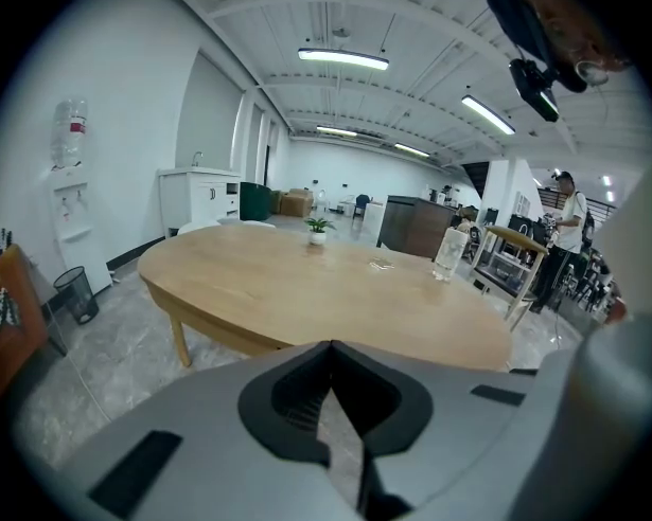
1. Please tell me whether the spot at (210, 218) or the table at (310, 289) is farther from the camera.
The spot at (210, 218).
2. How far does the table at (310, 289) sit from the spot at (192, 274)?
About 23.5cm.
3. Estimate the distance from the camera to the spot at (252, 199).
About 245.5cm.
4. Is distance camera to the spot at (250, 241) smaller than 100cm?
Yes.
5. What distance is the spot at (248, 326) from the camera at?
About 18.3cm.
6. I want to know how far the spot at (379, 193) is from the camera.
About 496.6cm.
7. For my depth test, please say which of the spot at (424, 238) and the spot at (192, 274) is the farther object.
The spot at (424, 238).
